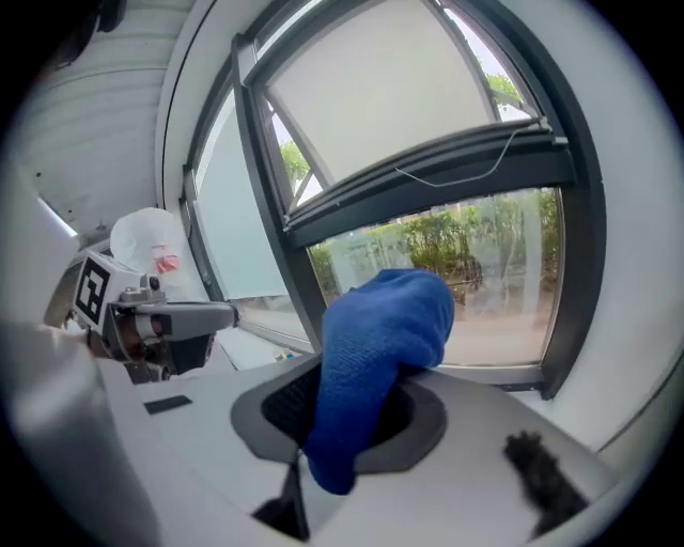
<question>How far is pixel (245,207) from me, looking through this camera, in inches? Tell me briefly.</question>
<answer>Relative to the camera, pixel (245,207) sits at a depth of 35.1 inches.</answer>
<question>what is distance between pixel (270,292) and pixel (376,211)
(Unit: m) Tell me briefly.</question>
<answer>The distance of pixel (270,292) from pixel (376,211) is about 0.929 meters.</answer>
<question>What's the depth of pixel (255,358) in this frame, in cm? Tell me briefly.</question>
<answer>From the viewpoint of this photo, pixel (255,358) is 105.8 centimeters away.</answer>
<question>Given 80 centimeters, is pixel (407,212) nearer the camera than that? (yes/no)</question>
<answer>Yes</answer>
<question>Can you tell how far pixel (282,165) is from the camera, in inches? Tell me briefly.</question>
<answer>The distance between the lens and pixel (282,165) is 23.0 inches.</answer>
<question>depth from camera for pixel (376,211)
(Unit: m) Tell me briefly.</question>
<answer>The depth of pixel (376,211) is 0.396 meters.</answer>
